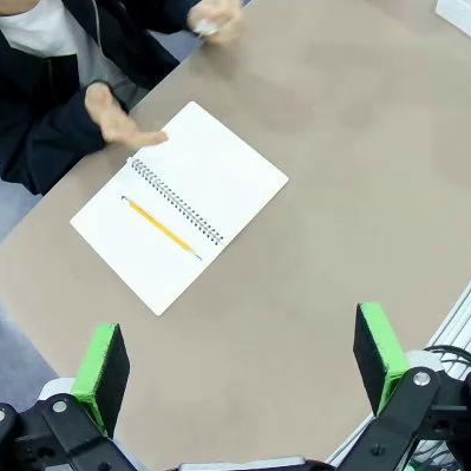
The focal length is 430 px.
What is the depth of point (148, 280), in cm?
61.3
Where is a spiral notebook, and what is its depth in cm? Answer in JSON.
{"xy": [190, 191], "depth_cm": 64.5}
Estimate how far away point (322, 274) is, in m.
0.58
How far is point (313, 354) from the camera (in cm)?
55.0
